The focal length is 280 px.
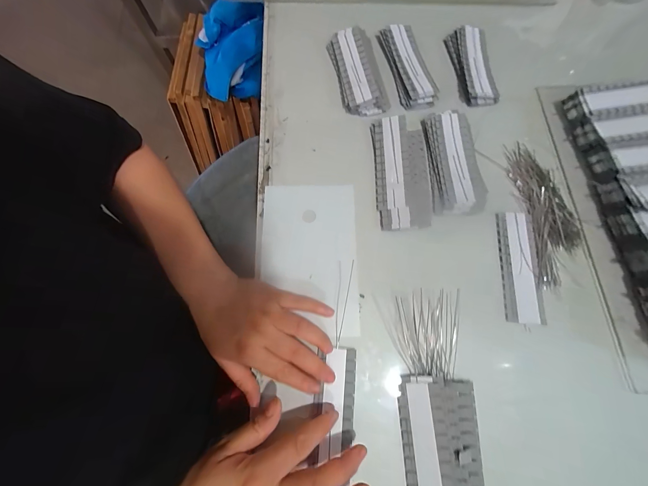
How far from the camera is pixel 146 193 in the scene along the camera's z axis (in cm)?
29.5

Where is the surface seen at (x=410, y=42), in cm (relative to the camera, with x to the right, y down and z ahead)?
(12.4, -28.8, 40.1)

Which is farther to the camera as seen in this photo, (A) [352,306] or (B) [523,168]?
(B) [523,168]

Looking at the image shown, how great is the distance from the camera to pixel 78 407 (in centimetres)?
29.9

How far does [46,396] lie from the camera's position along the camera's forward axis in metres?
0.292

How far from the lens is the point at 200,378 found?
0.356 m

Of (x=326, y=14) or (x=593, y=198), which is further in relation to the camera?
(x=326, y=14)

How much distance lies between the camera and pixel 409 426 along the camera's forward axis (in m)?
0.266

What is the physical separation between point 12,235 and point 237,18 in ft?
2.252

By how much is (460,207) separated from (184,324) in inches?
15.09

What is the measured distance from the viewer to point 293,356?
26.1cm

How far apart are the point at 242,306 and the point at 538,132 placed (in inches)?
16.41

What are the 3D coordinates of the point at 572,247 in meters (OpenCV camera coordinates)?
(0.281, 0.005, 0.316)

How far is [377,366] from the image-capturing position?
0.935 feet

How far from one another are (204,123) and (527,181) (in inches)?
32.53

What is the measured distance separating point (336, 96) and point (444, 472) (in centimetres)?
48.0

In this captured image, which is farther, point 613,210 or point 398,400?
point 613,210

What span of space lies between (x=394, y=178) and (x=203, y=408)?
1.191 feet

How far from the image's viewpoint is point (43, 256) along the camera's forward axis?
317 mm

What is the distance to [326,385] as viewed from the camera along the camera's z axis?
274 millimetres

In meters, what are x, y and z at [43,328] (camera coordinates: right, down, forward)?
(-0.314, 0.096, 0.311)

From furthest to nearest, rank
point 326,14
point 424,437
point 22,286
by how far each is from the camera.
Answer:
point 326,14 > point 22,286 > point 424,437

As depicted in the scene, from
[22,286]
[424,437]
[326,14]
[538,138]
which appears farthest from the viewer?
[326,14]
